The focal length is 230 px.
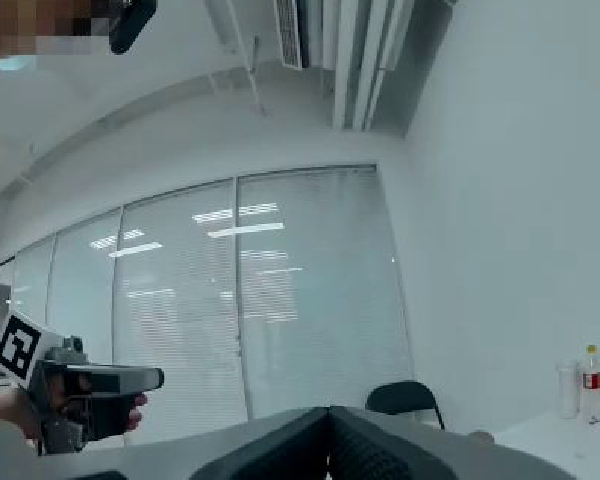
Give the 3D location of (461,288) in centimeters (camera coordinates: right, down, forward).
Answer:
(91.5, 24.1, 108.7)

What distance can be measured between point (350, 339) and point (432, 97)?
5.626ft

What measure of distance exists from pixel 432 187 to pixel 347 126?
3.150 ft

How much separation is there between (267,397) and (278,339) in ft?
1.270

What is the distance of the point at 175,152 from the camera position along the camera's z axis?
2.124m

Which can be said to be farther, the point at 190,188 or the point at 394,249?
the point at 190,188

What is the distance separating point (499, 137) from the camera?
78.2 cm

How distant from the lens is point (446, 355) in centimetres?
112.5

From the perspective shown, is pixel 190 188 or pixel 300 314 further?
pixel 190 188

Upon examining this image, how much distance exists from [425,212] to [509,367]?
120.0cm

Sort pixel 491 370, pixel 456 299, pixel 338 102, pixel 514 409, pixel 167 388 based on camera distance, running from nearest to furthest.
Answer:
pixel 514 409 < pixel 491 370 < pixel 456 299 < pixel 167 388 < pixel 338 102

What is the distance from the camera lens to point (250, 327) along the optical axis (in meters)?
1.430

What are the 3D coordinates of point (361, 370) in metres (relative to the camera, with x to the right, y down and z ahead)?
(0.374, 0.808, 1.236)

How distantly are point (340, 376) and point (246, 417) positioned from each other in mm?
687

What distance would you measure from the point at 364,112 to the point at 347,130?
8.82 inches

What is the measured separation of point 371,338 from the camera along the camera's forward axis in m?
1.309

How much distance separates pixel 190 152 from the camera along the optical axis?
208.9cm

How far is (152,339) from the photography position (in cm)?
148.0

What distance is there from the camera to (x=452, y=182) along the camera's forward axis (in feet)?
3.942

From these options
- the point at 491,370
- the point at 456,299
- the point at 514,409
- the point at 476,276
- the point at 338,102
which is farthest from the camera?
the point at 338,102

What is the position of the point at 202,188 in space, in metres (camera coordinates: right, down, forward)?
(-0.806, -0.442, 1.907)

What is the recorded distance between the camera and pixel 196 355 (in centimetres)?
140.0
